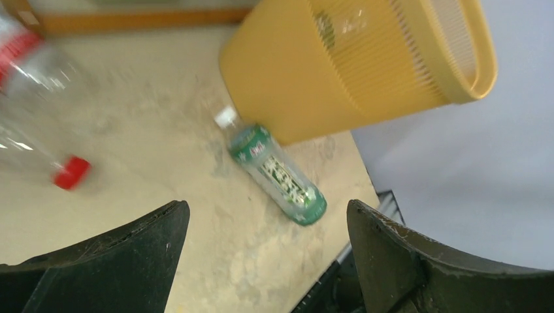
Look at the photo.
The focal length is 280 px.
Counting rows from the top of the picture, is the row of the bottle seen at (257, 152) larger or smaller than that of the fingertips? smaller
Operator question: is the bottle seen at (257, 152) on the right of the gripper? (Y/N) N
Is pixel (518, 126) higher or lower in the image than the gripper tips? higher
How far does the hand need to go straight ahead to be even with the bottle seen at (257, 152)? 18.3 centimetres
